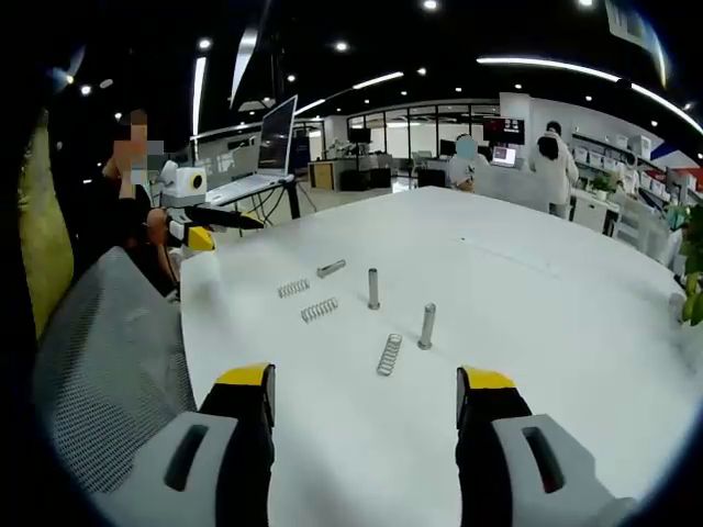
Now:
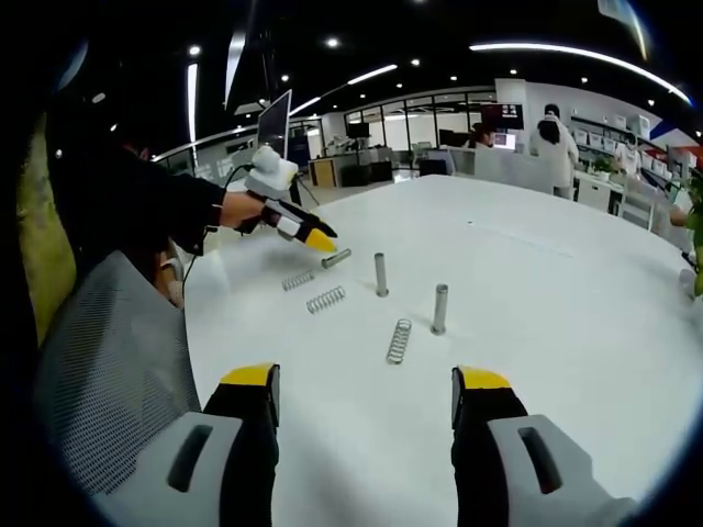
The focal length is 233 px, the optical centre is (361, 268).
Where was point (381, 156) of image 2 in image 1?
[381, 162]
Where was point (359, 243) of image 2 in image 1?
[354, 254]
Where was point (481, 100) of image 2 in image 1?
[484, 113]
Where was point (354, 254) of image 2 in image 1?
[348, 265]
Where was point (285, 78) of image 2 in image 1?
[291, 78]
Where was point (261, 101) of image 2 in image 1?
[266, 99]
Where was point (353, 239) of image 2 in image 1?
[348, 250]
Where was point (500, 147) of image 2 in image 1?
[499, 161]
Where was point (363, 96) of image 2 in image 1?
[367, 101]
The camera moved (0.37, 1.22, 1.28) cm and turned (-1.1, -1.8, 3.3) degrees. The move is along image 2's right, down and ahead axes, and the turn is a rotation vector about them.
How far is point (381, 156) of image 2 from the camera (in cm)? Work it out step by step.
Match in image 1: (381, 162)
Lens distortion: too large to triangulate
Depth by eye ~ 504.4 cm
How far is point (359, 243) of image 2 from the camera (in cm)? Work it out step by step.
Match in image 1: (354, 254)
Lens distortion: small
Corrected for the turn = (354, 254) rotated by (1.1, 1.8, -3.3) degrees = (360, 250)
Shift in y = 250 - 243 = 7 px, too small to triangulate
Depth by eye ~ 46.2 cm
